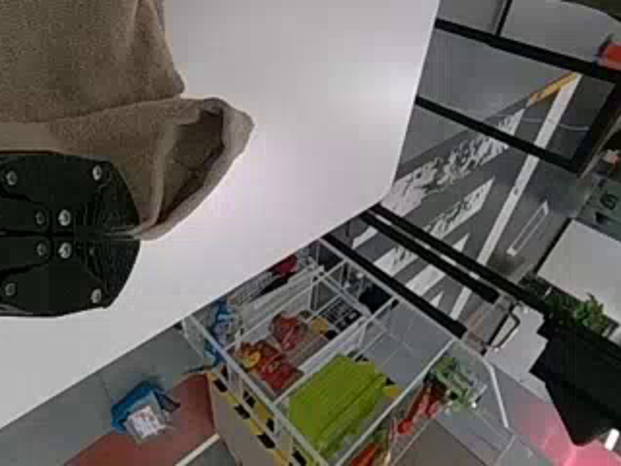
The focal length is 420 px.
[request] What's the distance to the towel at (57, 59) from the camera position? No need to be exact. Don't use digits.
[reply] twenty-six centimetres
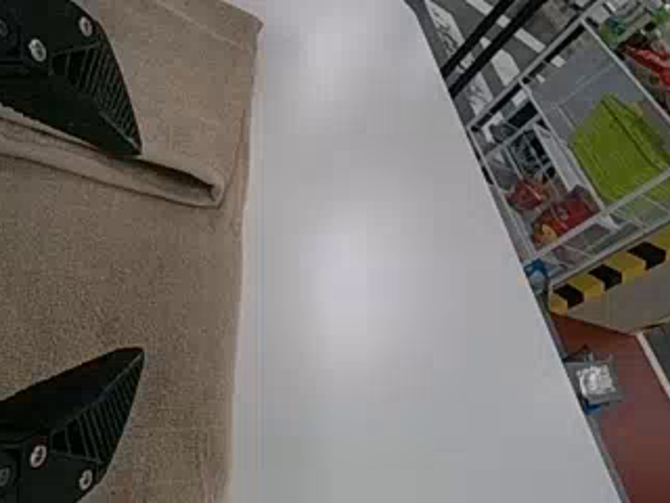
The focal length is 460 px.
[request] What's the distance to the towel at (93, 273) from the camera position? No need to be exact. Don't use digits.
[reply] twenty-six centimetres
